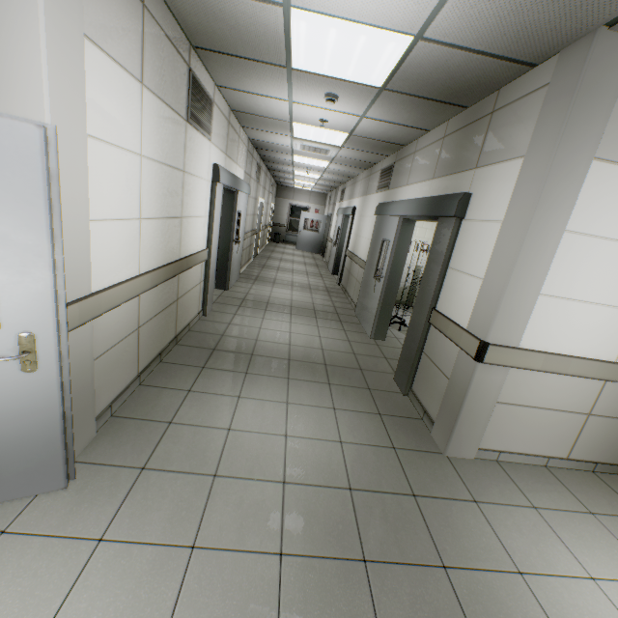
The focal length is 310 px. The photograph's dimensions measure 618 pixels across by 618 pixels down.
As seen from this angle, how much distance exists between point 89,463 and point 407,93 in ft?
14.4

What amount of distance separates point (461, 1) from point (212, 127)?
3.31 m

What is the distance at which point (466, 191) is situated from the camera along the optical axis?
10.5 feet

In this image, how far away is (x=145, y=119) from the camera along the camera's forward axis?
247 centimetres

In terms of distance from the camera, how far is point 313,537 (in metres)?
1.92

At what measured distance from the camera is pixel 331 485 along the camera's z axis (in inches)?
91.4

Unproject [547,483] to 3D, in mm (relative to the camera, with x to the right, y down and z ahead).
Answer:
(2111, 1546, 2740)

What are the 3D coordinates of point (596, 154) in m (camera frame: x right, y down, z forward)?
(2.02, -1.08, 2.17)

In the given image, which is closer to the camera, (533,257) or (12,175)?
(12,175)

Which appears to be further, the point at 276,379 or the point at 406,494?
the point at 276,379

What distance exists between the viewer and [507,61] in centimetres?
244

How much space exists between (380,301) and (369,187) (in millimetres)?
3710

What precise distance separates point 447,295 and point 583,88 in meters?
1.83

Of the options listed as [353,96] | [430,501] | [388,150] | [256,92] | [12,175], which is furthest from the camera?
[388,150]

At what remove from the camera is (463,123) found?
11.4 feet

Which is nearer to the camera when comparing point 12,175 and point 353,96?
point 12,175

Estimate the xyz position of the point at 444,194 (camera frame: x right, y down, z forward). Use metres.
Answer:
(1.54, -1.30, 3.50)

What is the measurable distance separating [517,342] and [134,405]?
11.0 ft

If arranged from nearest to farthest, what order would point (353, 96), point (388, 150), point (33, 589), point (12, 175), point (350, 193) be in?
point (12, 175)
point (33, 589)
point (353, 96)
point (388, 150)
point (350, 193)

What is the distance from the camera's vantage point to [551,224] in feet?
7.45

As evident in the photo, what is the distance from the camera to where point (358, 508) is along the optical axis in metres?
2.17

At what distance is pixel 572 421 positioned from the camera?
9.32 ft

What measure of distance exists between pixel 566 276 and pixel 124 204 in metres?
3.47
